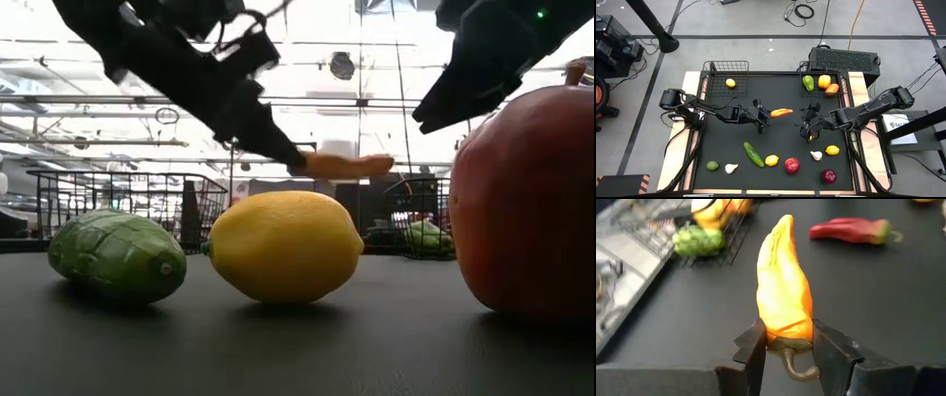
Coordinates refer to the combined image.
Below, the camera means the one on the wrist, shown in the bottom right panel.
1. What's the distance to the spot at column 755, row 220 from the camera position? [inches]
16.6 inches
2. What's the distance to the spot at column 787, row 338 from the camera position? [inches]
3.7 inches
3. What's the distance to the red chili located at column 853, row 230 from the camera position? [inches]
10.7 inches
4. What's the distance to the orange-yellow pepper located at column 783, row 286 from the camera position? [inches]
4.4 inches
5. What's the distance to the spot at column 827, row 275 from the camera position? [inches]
10.5 inches
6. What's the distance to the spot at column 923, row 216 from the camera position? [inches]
11.1 inches
